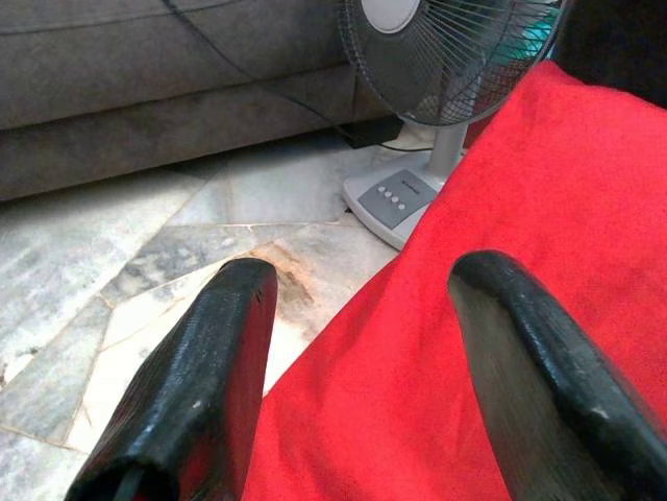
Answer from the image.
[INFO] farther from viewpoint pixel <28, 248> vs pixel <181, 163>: pixel <181, 163>
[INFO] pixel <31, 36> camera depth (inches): 20
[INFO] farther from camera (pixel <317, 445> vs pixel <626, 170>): pixel <317, 445>
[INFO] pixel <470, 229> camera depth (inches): 13
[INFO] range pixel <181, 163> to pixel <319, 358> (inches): 25
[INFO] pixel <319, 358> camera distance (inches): 16
